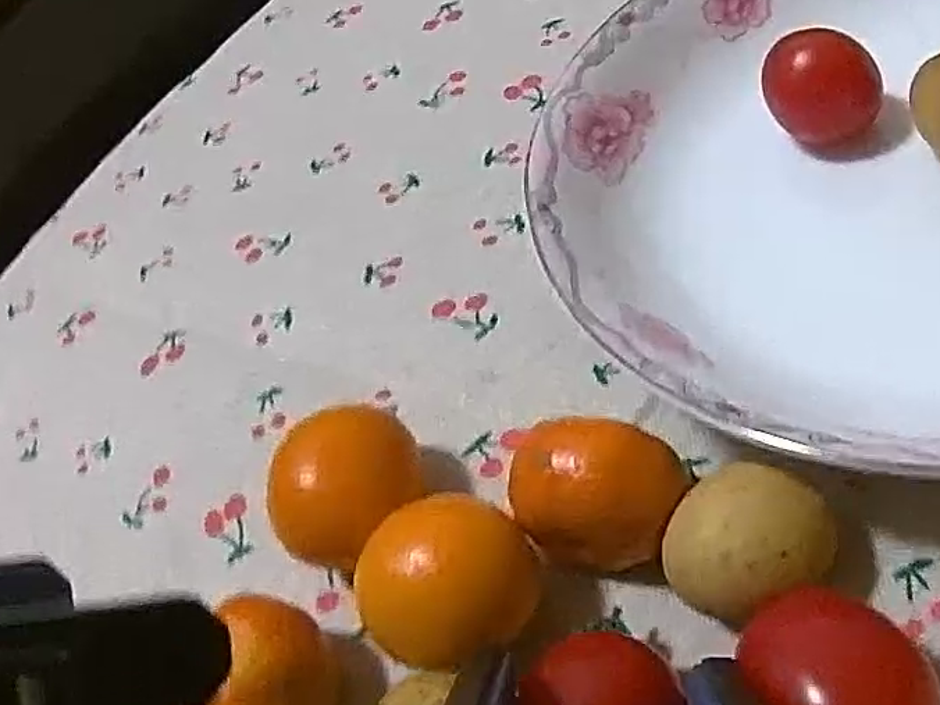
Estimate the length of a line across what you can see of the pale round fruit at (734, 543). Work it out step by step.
True size ~ 3.0 cm
Opposite edges: (666, 580), (820, 497)
Apparent size = sqrt((820 - 666)**2 + (580 - 497)**2) = 175 px
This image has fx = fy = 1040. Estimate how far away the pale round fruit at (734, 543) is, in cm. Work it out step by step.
Depth = focal length * true size / apparent size = 1040 * 3.0 / 175 = 17.8 cm
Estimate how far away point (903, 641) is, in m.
0.155
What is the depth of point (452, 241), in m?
0.270
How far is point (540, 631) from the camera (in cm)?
20.1
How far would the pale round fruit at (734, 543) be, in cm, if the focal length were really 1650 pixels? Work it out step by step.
Depth = focal length * true size / apparent size = 1650 * 3.0 / 175 = 28.3 cm
